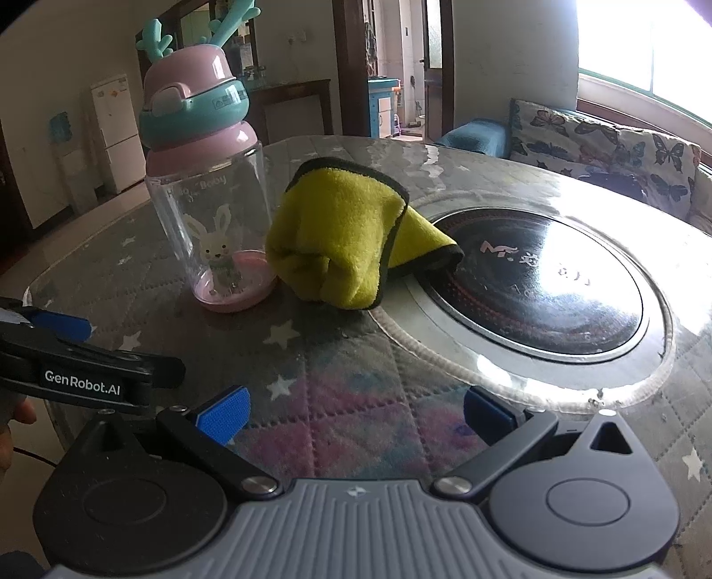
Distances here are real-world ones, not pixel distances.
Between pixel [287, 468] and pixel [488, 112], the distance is 206.4 cm.
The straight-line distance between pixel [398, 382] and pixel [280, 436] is 8.0 cm.
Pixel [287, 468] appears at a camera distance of 16.7 cm.
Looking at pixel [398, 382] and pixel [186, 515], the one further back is pixel [398, 382].
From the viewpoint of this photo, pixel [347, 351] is 22.7 cm away.
